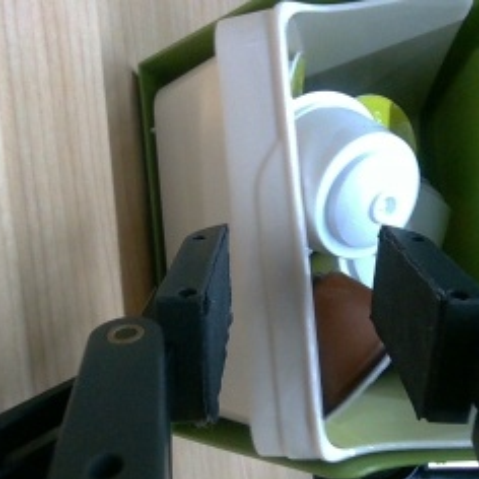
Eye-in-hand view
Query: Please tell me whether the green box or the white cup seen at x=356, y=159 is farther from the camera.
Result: The green box
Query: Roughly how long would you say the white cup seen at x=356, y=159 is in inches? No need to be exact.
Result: Roughly 2 inches
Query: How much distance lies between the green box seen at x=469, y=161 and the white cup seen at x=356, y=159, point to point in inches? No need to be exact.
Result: Roughly 3 inches
